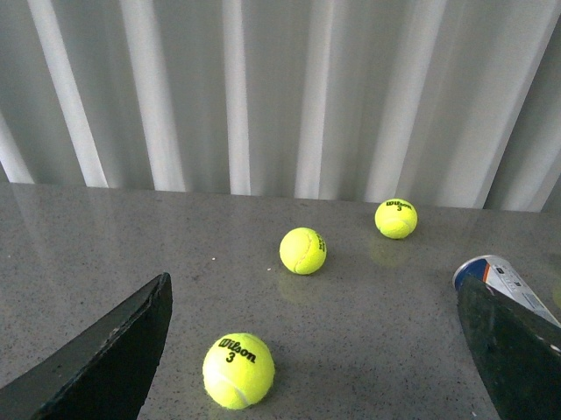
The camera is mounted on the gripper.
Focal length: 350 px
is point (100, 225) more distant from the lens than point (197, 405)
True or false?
true

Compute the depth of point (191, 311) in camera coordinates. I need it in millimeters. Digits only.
438

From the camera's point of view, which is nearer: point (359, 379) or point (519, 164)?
point (359, 379)

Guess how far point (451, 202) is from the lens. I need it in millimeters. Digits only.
725

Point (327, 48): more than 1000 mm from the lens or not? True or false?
false

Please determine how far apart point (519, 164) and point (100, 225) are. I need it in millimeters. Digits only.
785

